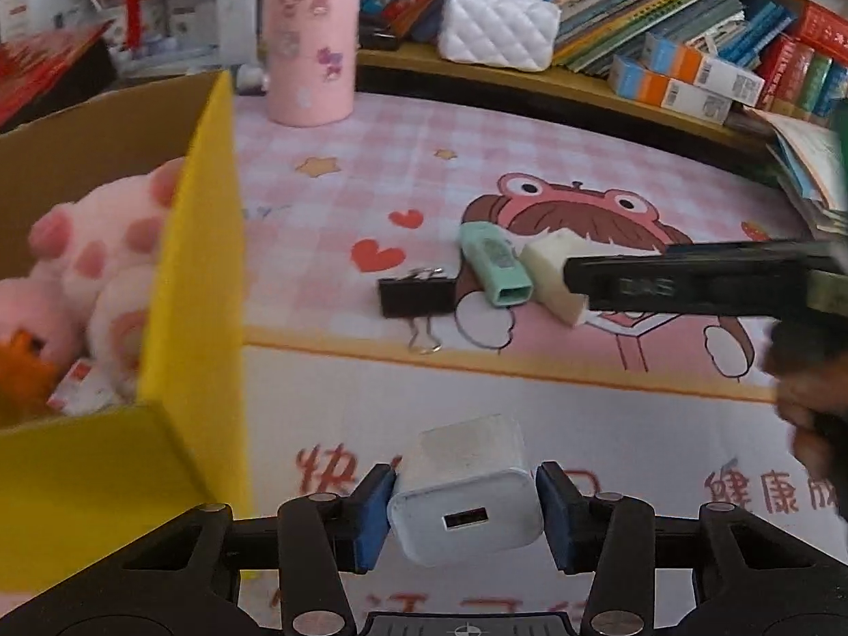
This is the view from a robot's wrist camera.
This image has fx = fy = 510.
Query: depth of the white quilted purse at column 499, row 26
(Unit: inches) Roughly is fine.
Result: 18 in
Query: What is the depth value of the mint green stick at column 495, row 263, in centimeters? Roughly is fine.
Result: 30 cm
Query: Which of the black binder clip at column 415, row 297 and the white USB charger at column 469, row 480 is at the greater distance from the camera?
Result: the black binder clip
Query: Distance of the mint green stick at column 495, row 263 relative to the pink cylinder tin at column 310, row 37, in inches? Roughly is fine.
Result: 11 in
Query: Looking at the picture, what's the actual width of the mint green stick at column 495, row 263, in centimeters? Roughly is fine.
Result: 3 cm
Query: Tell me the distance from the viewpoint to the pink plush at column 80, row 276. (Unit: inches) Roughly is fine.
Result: 7 in
